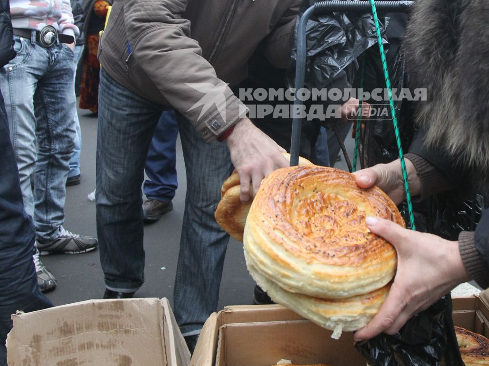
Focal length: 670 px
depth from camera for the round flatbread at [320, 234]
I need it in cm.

It's 98.9 cm away.

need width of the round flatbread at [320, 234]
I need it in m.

Somewhere near 0.224 m.

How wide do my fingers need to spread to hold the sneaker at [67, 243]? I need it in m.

0.094 m wide.

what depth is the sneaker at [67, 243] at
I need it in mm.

The camera is 2539 mm from the sneaker at [67, 243].

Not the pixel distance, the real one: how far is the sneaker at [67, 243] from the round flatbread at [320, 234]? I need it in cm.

Best guess: 183.2 cm.

